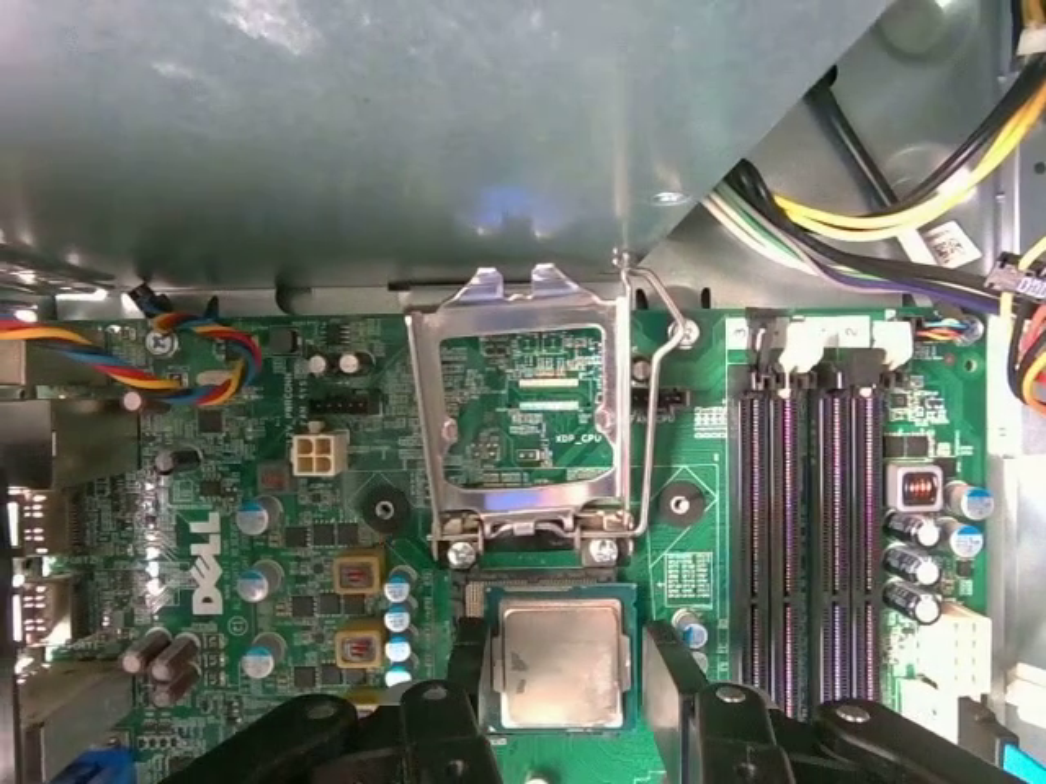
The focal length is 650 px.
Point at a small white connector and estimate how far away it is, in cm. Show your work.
Position in the image: (317, 453)
Endpoints: (290, 454), (347, 454)
Span in pixels = 347 - 290 = 57 px
True span: about 1.3 cm
Depth = focal length * true span / span in pixels = 650 * 1.3 / 57 = 14.8 cm
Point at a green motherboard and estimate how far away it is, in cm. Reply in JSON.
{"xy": [295, 539], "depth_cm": 16.2}
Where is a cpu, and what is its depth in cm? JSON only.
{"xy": [559, 660], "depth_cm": 15.7}
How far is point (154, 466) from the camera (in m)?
0.15
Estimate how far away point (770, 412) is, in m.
0.16
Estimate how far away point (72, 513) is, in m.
0.16
